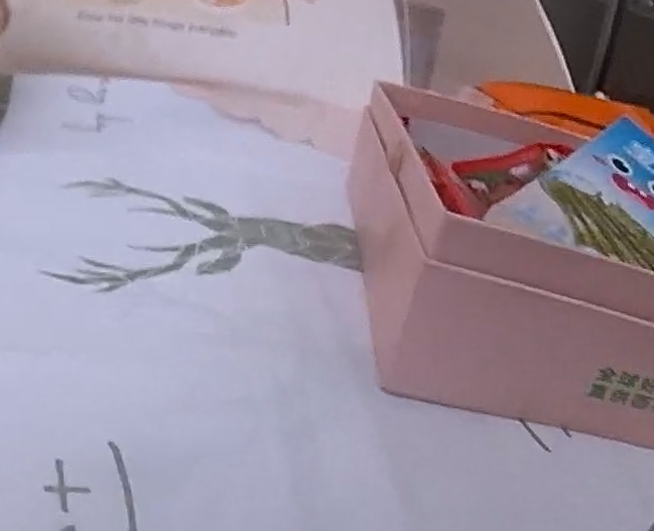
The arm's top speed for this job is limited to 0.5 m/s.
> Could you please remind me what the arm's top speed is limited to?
The arm's top speed is limited to 0.5 m/s.
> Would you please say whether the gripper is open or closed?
The gripper's jaws can't be clearly seen in this photo, so I can't tell whether it is open or closed.
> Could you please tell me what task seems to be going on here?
It looks like small packaged items are being put into or taken out of an open box.
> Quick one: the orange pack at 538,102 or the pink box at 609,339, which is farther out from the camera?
The orange pack.
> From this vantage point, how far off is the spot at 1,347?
23.6 cm.
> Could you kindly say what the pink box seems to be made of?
It seems to be made of stiff cardboard.
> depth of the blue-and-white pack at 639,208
31.8 cm.
